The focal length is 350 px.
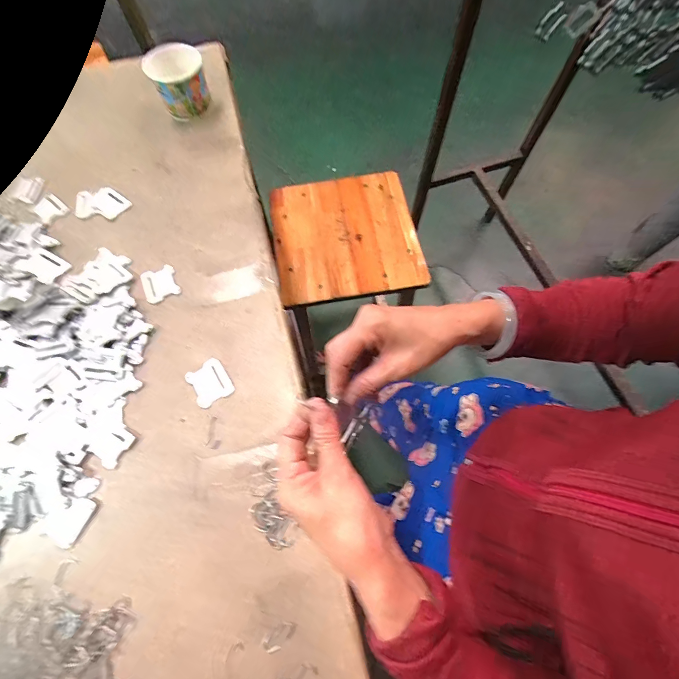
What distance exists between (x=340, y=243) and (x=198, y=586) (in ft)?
1.939

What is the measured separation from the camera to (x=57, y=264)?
0.510 m

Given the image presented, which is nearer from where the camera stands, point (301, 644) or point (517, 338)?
point (517, 338)

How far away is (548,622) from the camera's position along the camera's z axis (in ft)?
0.935

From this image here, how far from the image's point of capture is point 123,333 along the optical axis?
0.457 m

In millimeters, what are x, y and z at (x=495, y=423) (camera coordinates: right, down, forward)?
(202, 109, 451)

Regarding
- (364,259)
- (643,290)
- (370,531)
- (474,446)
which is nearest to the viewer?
(370,531)

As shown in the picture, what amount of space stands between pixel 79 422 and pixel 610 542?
1.709ft

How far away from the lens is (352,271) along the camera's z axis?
0.686 meters

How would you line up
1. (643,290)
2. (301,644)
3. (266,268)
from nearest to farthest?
(643,290)
(301,644)
(266,268)

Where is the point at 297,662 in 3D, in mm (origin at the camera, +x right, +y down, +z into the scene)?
(-41, 312, 338)

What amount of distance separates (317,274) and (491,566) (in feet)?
1.730

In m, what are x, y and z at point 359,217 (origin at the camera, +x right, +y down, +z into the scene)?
(0.042, -0.256, 0.733)

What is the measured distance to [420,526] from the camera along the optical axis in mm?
477

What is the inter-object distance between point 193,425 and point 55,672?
0.254 meters

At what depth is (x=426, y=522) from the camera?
0.474m

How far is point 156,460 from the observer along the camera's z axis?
0.410 m

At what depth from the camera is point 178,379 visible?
17.46 inches

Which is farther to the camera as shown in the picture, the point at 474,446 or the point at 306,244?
the point at 306,244

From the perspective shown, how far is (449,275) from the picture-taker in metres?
1.360

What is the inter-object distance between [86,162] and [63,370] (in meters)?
0.370

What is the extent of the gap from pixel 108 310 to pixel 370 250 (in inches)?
18.28

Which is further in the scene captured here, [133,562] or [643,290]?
[133,562]
